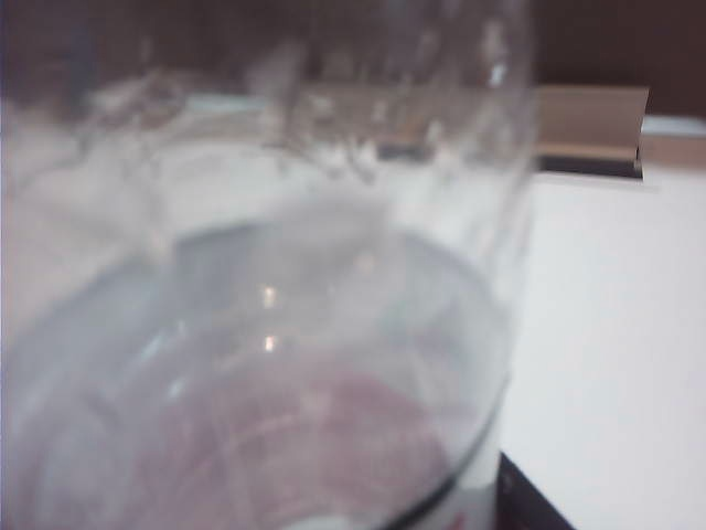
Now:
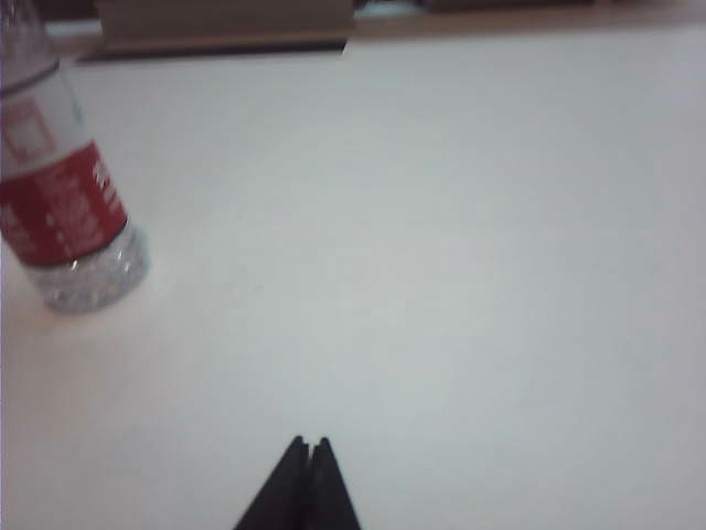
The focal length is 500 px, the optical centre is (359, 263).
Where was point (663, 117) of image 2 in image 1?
out of view
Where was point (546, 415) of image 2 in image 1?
out of view
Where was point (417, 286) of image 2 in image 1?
out of view
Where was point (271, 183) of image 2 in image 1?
[673, 456]
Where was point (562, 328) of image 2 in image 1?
out of view
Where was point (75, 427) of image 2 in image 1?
out of view
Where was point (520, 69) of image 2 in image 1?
out of view
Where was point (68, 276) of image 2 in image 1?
out of view
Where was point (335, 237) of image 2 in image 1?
out of view
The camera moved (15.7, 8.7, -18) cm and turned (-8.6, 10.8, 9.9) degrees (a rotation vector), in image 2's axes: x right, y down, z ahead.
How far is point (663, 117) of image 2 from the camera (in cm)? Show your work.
In image 1: out of view, so can't triangulate
Estimated depth ≈ 41.4 cm
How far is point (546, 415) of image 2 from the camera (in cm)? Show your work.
In image 1: out of view, so can't triangulate
Estimated depth ≈ 22.1 cm
